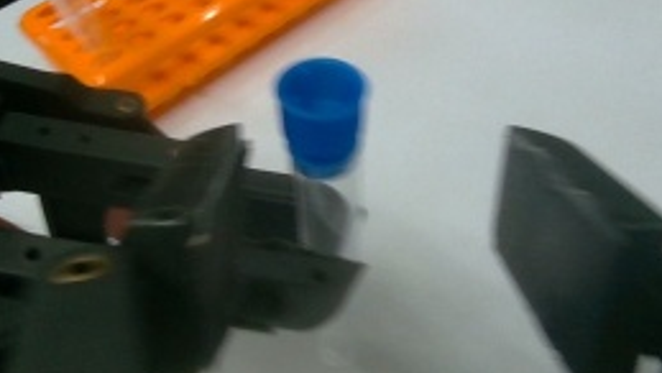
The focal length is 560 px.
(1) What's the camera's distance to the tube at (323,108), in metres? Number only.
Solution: 0.103
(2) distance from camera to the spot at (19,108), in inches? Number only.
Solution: 5.6
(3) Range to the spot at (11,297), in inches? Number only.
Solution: 4.4
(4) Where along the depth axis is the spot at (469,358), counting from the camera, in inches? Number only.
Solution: 8.5
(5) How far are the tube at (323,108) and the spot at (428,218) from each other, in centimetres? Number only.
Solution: 16.5
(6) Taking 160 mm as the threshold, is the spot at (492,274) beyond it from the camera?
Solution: Yes.
